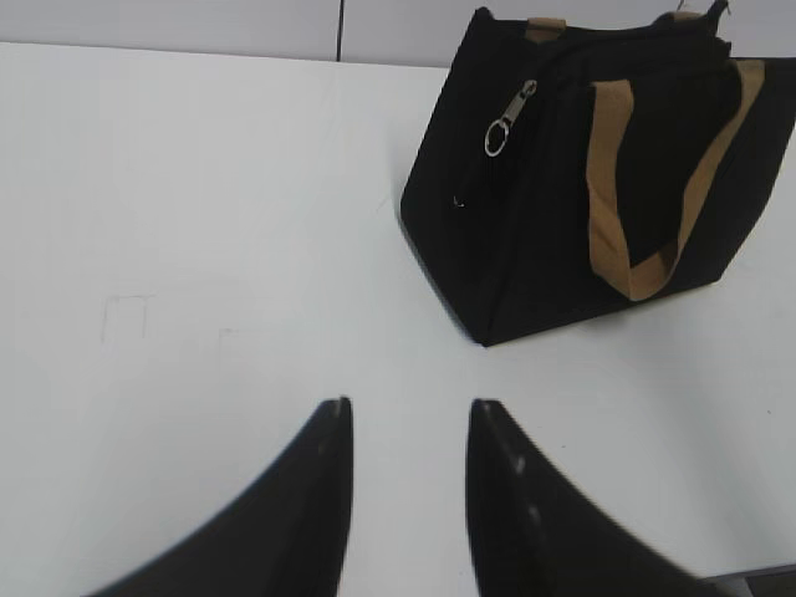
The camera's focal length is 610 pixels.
[request] what sideways move puts the gripper in line with the bag at column 535, row 224? Measure in inches. A rough figure will do.
[reply] 3in right
[request] How far forward is the bag at column 535, row 224, measured from the fingertips along where the gripper points? Measure in inches. A rough figure will do.
[reply] About 10in
